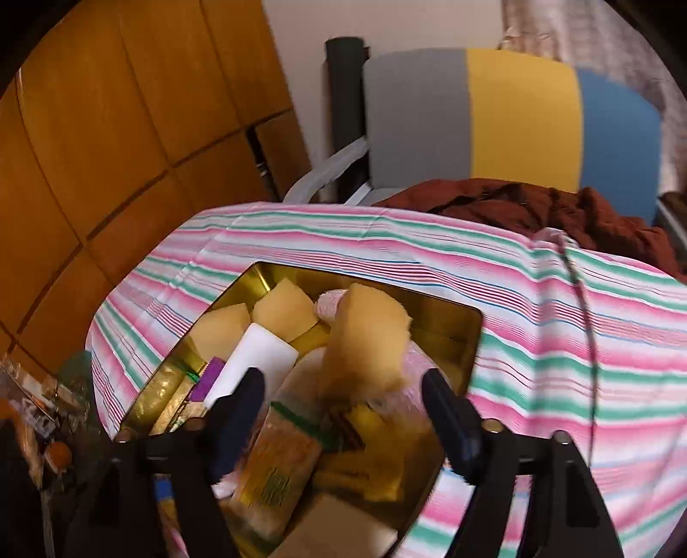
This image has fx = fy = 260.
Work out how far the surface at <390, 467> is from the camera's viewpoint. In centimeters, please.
Around 14.8 cm
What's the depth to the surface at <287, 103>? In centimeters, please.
Around 104.5 cm
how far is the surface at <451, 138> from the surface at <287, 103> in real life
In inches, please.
Around 34.3 in
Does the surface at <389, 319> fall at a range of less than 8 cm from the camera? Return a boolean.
False
